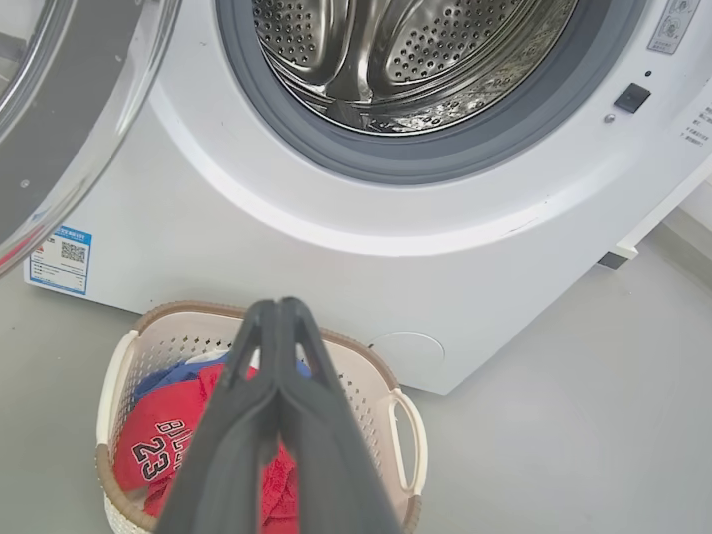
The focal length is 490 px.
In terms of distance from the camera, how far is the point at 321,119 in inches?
19.09

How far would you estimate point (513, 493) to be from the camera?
2.372ft

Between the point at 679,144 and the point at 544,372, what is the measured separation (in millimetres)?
577

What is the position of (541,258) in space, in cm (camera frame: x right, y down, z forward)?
(20.1, -0.9, 56.7)

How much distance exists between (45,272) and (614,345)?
1.12 meters

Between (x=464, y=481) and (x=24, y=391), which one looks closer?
(x=24, y=391)

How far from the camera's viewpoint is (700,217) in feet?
6.17

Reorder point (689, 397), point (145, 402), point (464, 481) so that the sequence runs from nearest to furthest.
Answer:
point (145, 402), point (464, 481), point (689, 397)

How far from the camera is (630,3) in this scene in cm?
41.2

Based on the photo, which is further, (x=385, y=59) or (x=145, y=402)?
(x=385, y=59)

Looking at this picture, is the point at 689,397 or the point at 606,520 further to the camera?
the point at 689,397

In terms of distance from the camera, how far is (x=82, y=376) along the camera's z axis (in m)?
0.55

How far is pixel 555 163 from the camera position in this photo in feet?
1.67

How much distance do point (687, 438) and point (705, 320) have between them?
561mm

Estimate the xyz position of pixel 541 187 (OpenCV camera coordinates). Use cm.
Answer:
(18.6, -8.1, 52.5)

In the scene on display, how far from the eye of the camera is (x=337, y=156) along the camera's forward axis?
49.3 centimetres

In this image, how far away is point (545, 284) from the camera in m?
0.59

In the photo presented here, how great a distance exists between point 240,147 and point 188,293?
0.21 meters

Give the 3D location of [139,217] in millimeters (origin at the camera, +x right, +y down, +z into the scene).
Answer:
(-233, -53, 506)

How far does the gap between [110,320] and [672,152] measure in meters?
0.65

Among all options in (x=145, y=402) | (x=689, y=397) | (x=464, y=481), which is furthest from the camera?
(x=689, y=397)

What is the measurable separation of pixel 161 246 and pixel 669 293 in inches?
56.19

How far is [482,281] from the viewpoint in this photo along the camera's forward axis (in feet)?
1.93
